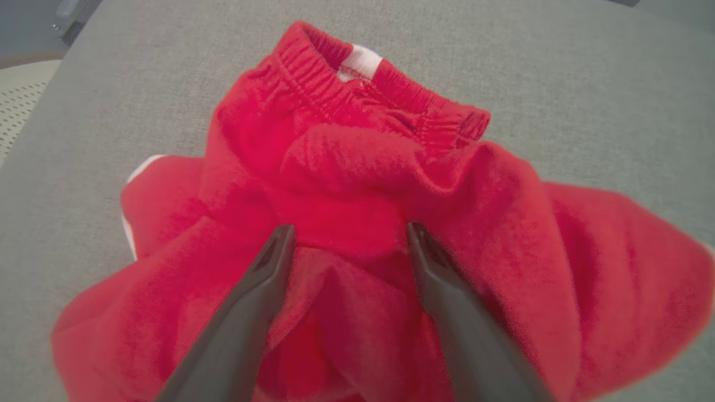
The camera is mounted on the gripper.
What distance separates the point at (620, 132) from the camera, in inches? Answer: 7.3 inches
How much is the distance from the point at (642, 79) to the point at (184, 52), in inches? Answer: 13.3 inches
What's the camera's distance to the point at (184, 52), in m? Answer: 0.180 meters
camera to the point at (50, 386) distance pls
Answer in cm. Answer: 12.9 centimeters
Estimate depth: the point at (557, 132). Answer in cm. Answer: 18.1 centimeters
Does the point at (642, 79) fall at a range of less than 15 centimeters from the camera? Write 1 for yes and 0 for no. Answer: 0
